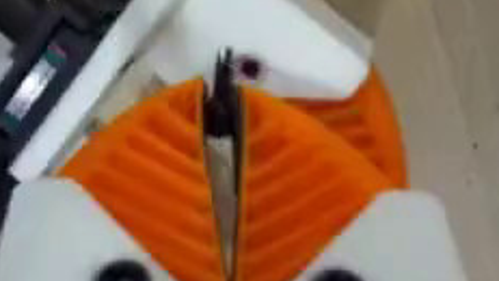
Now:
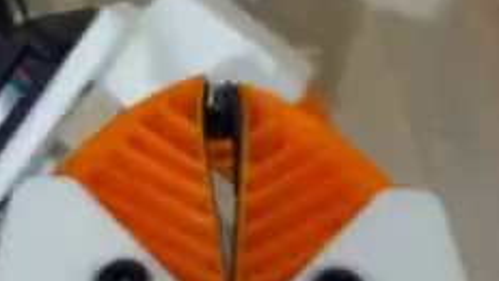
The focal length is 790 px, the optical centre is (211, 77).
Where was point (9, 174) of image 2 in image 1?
[44, 154]
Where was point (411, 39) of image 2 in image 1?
[461, 9]
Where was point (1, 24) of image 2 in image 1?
out of view
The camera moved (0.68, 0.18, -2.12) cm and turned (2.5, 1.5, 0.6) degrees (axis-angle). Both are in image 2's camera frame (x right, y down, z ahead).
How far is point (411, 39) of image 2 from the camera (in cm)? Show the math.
Match in image 1: (461, 9)
Lens distortion: small
Corrected for the turn = (461, 9) rotated by (-2.5, -1.5, -0.6) degrees = (437, 42)
Parallax in x = 437 − 411 = 26 px
Pixels from centre = 437 − 211 = 226 px
Depth = (focal length × move right − pixels from centre × move ahead) ÷ parallax = (790 × 0.68 − 226 × (-2.12)) ÷ 26 = (537.2 − (-479.12)) ÷ 26 = 1016.32 ÷ 26 = 39.1 cm
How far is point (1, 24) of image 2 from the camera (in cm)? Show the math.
Match in image 1: out of view, so can't triangulate
Estimated depth ≈ 44.2 cm
